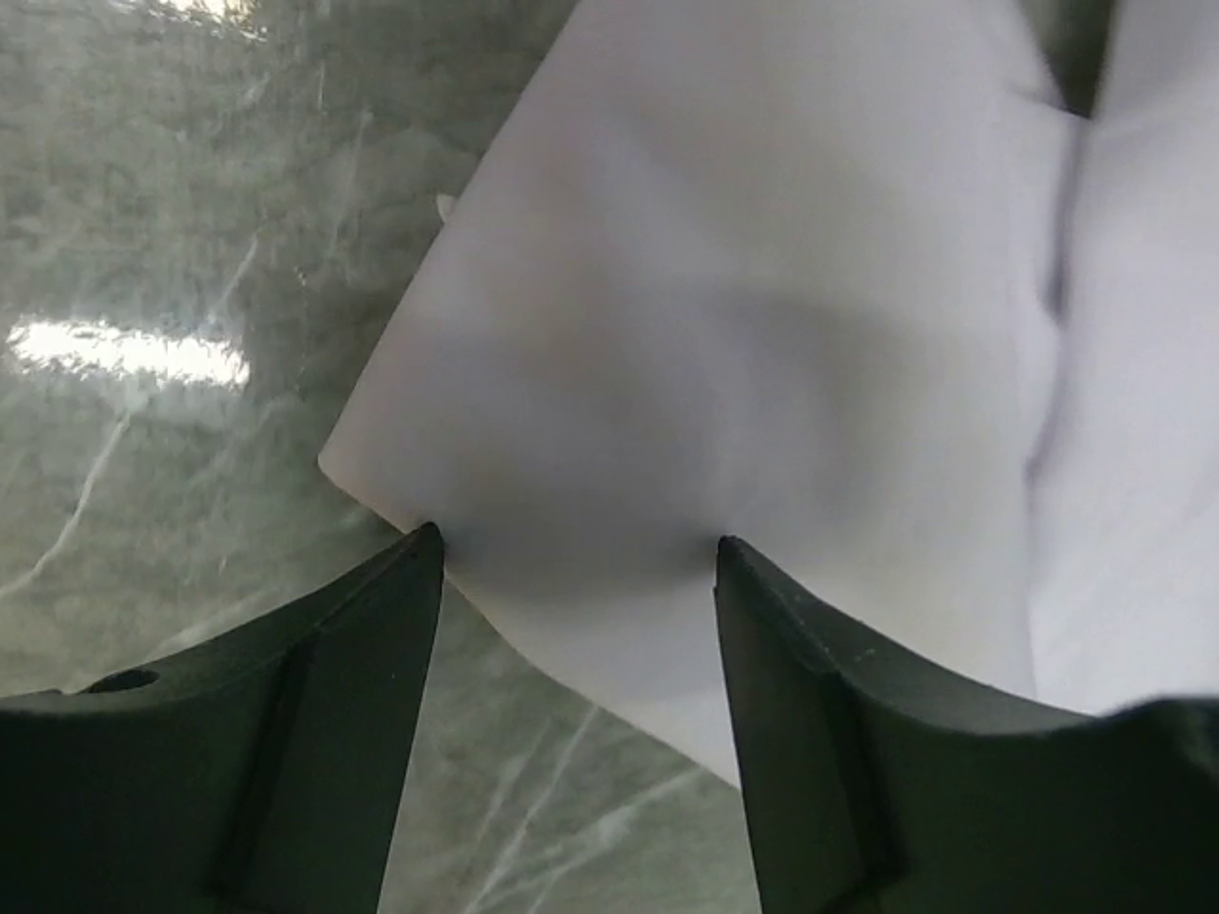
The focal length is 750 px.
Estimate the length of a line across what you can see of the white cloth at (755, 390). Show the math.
Physical span ≈ 16.1 cm
Opposite edges: (357, 390), (1099, 390)
Span in pixels = 1099 - 357 = 742 px
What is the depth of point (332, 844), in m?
0.094
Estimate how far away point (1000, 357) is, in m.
0.157
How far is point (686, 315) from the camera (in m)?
0.139
